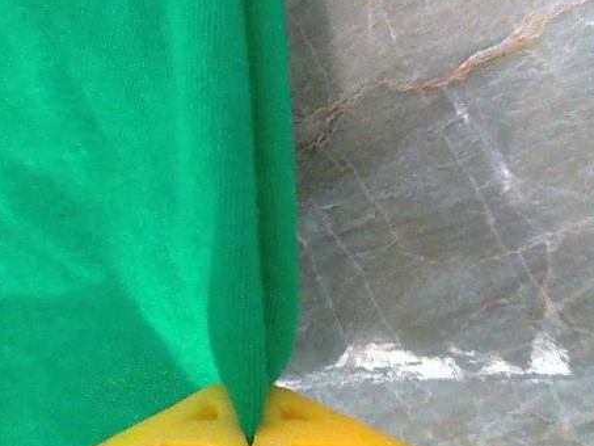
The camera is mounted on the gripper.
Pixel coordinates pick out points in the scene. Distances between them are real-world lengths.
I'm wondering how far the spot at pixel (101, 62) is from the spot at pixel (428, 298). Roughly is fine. About 9 cm
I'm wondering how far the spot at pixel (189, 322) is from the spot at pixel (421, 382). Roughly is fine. About 6 cm
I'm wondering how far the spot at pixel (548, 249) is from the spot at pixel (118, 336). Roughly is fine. About 10 cm
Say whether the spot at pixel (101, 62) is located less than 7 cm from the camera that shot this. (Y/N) N
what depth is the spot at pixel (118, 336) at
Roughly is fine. About 13 cm
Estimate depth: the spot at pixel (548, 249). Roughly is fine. About 11 cm
